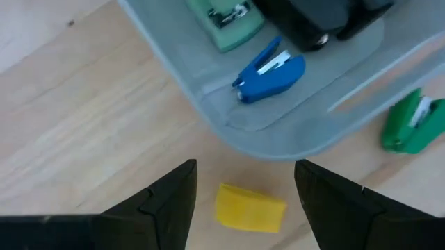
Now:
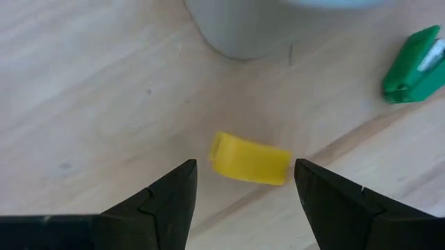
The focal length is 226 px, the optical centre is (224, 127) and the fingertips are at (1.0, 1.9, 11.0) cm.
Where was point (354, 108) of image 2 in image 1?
[359, 161]
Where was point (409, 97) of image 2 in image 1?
[405, 150]
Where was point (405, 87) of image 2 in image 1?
[399, 141]
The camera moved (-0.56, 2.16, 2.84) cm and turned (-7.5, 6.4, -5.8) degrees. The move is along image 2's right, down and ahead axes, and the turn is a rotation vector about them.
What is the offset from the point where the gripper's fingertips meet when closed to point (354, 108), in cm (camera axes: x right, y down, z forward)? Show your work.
Match in image 1: (359, 161)
Lens distortion: small
With the camera's turn undone = (359, 161) rotated by (7.5, -6.4, 5.8) degrees = (323, 141)
Disparity in y = 141 - 108 = 33 px
Pixels from centre = 141 - 127 = 14 px
Depth = (focal length * move down - pixels from centre * move ahead) / disparity = (226 * 2.16 - 14 * 2.84) / 33 = (488.16 - 39.76) / 33 = 448.4 / 33 = 13.6 cm
Right of the camera = (x - centre x) * depth / focal length = (354 - 224) * 13.6 / 226 = 7.8 cm
Down from the camera = (y - centre y) * depth / focal length = (108 - 127) * 13.6 / 226 = -1.1 cm
Offset = (right, down, depth) - fingertips = (7.8, -1.1, 13.6) - (1.0, 1.9, 11.0) = (6.8, -3.0, 2.6) cm
Between the fingers? no
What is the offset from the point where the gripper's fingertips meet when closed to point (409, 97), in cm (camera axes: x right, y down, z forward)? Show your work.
Match in image 1: (405, 150)
Lens distortion: small
With the camera's turn undone = (405, 150) rotated by (7.5, -6.4, 5.8) degrees = (364, 135)
Disparity in x = 364 - 409 = -45 px
Pixels from centre = 364 - 224 = 140 px
Depth = (focal length * move right - pixels from centre * move ahead) / disparity = (226 * (-0.56) - 140 * 2.84) / (-45) = (-126.56 - 397.6) / (-45) = -524.16 / (-45) = 11.6 cm
Right of the camera = (x - centre x) * depth / focal length = (409 - 224) * 11.6 / 226 = 9.5 cm
Down from the camera = (y - centre y) * depth / focal length = (97 - 127) * 11.6 / 226 = -1.5 cm
Offset = (right, down, depth) - fingertips = (9.5, -1.5, 11.6) - (1.0, 1.9, 11.0) = (8.5, -3.4, 0.6) cm
Between the fingers? no
